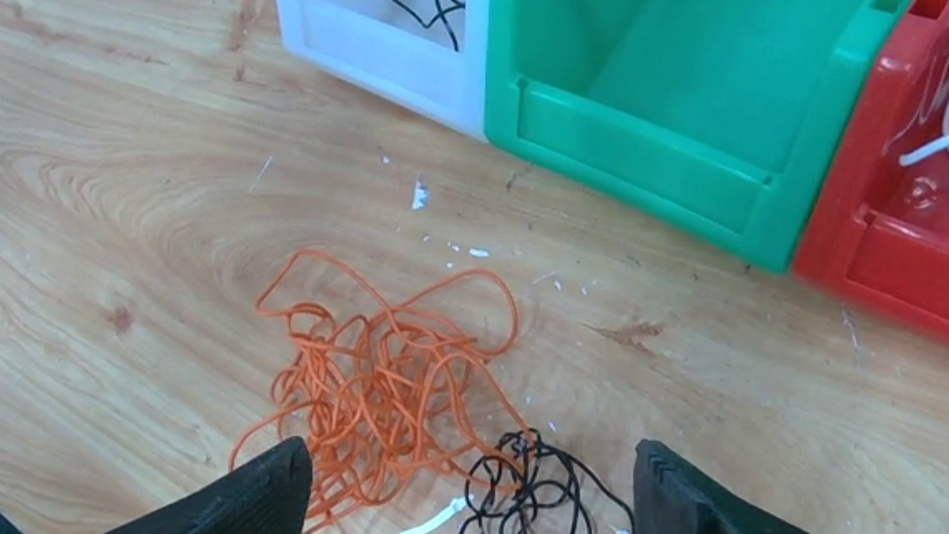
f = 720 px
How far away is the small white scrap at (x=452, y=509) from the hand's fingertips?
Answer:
5.0 inches
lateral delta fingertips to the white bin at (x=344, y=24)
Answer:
2.3 inches left
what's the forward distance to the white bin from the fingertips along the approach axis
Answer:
8.4 inches
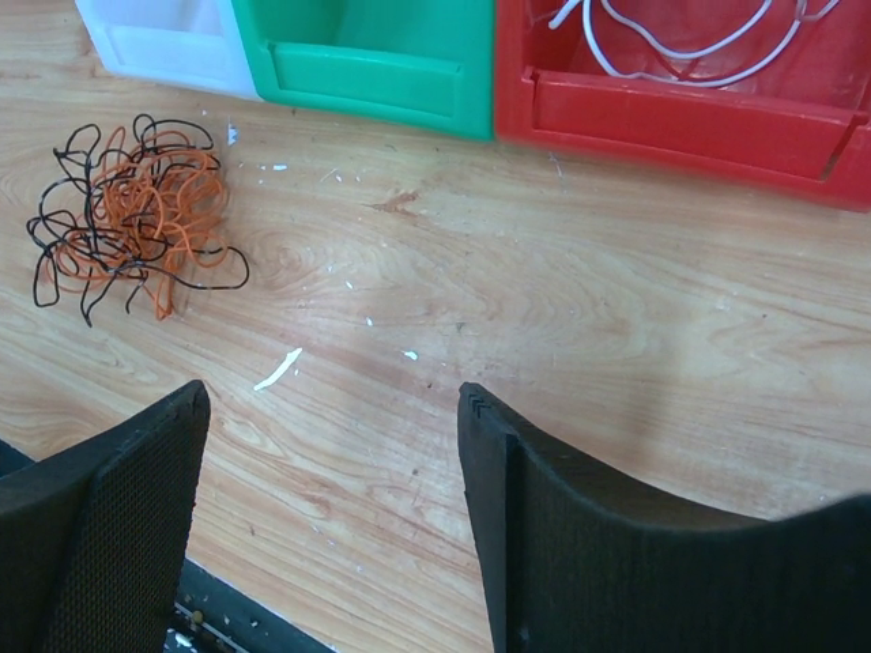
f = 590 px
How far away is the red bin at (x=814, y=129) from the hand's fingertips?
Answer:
6.1 inches
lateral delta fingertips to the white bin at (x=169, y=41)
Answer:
3.6 inches left
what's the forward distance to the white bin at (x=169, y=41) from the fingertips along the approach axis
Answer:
8.8 inches
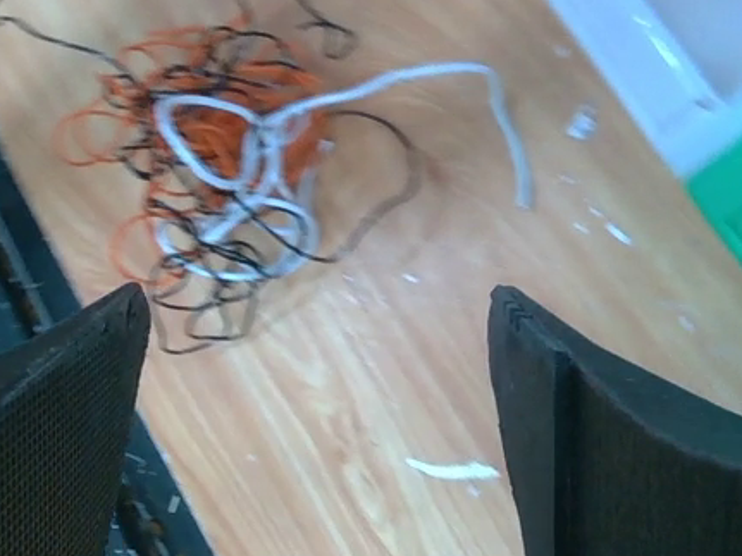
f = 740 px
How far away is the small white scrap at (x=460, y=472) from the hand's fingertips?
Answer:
6.2 inches
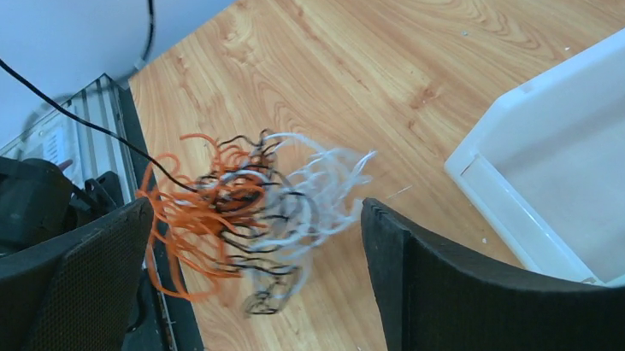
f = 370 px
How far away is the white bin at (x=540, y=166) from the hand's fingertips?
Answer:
9.5 inches
